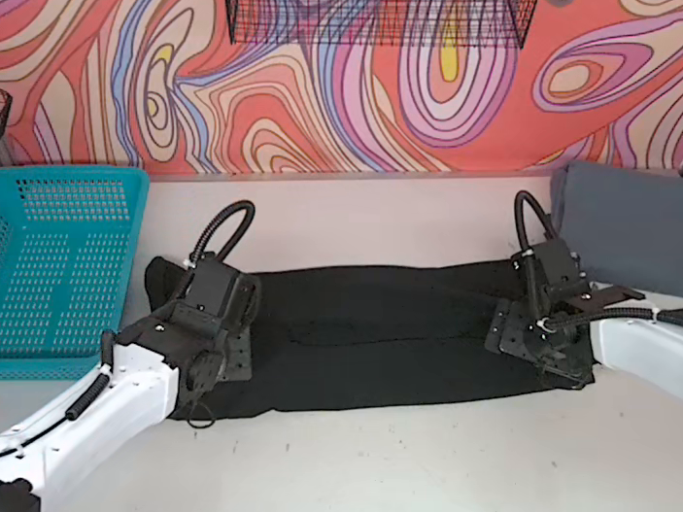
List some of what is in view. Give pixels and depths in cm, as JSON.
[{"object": "teal plastic basket", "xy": [31, 272], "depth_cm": 111.2}]
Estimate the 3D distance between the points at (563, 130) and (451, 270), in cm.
34.3
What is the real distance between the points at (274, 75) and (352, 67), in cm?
12.4
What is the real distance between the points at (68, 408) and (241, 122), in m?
0.763
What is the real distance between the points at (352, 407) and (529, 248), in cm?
33.6
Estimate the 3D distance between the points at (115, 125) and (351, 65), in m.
0.412
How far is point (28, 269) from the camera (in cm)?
111.2
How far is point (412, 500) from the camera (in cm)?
88.5
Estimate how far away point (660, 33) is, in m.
1.079
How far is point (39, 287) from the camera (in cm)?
109.0
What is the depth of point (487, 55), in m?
1.126
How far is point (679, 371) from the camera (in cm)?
58.6
